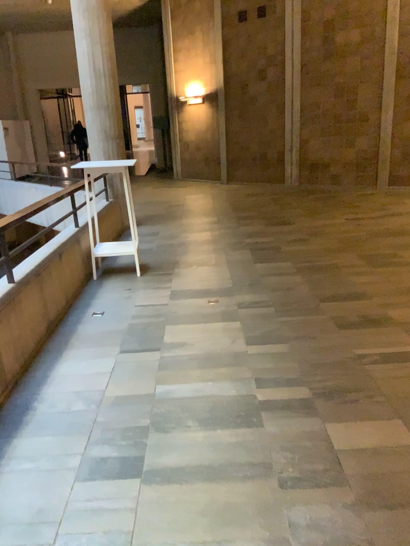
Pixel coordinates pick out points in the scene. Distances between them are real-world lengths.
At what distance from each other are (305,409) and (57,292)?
2.34 metres

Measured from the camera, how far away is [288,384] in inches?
107

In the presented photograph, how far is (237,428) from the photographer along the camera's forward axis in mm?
2357

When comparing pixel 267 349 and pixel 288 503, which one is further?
pixel 267 349

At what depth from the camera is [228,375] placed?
286cm

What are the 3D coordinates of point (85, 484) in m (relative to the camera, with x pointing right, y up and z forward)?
(-0.53, -0.97, 2.04)

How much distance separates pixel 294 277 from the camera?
14.8 ft

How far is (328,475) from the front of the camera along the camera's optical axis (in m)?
2.01

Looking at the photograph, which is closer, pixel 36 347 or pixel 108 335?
pixel 36 347

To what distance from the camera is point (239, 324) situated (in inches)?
141

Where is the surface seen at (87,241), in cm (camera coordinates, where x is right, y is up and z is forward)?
(-121, 27, 472)

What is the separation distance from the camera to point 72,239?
14.2 ft

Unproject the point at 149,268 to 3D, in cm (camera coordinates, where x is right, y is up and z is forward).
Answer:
(-60, -2, 499)

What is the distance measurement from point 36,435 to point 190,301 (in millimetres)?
1957

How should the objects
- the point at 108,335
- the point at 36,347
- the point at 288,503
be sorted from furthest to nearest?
the point at 108,335 → the point at 36,347 → the point at 288,503

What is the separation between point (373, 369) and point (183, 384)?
1.18m

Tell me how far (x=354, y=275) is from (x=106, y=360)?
8.56ft

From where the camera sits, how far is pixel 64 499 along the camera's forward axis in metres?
1.96

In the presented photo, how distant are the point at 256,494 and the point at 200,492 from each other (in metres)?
0.24

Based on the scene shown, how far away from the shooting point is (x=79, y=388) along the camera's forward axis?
2789mm

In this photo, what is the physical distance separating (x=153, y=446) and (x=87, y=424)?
0.42m

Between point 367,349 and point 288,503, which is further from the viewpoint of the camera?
point 367,349

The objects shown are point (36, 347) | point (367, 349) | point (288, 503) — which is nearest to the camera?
point (288, 503)
